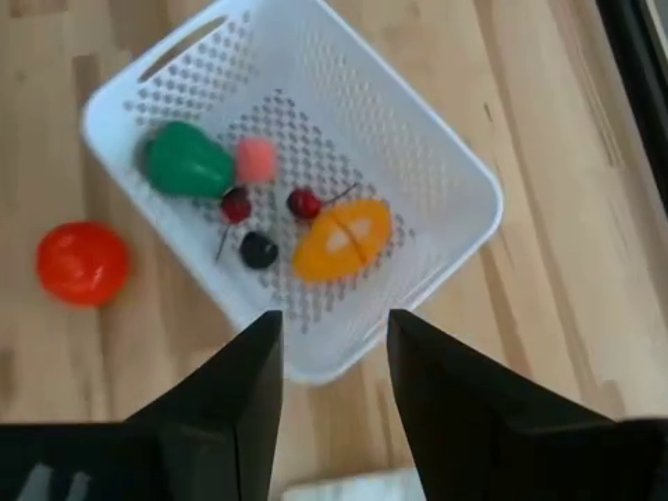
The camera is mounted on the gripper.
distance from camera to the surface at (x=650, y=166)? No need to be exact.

Depth: 35 cm.

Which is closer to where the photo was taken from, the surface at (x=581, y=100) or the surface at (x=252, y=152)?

The surface at (x=252, y=152) is nearer the lens.

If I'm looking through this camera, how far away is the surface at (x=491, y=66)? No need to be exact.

Depth: 35 cm.

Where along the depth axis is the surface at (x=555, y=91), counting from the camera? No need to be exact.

Its depth is about 35 cm.

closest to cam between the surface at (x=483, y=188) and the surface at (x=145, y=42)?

That would be the surface at (x=483, y=188).

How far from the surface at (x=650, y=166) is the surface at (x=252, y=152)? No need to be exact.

Best guess: 29 cm.

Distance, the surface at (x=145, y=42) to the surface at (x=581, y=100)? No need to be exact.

~33 cm

